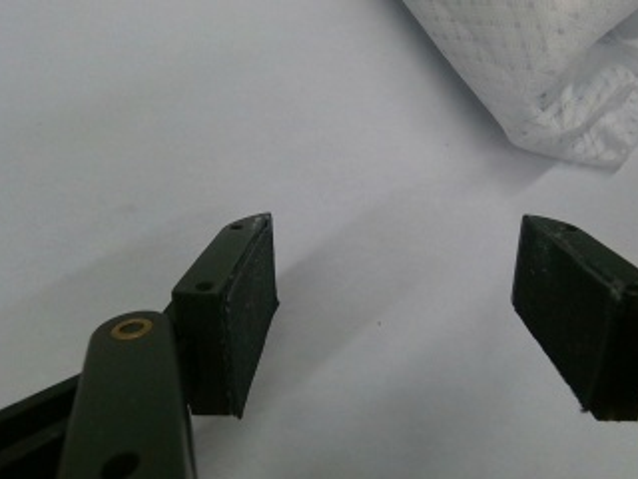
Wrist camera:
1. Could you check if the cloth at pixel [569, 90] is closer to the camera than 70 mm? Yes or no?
no
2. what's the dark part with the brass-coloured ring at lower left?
part of the gripper's finger linkage
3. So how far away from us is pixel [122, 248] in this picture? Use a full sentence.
From the look of it, pixel [122, 248] is 128 mm from the camera.
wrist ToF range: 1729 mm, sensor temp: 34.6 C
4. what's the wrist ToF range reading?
1729 mm
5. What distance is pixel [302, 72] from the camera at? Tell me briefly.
The photo places pixel [302, 72] at a depth of 164 mm.
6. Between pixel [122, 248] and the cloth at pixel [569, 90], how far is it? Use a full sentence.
The segment joining the cloth at pixel [569, 90] and pixel [122, 248] has a length of 164 mm.
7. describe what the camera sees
An open black two-jaw gripper sits over a plain pale surface, with part of a crinkled white quilted-looking item at the top right.
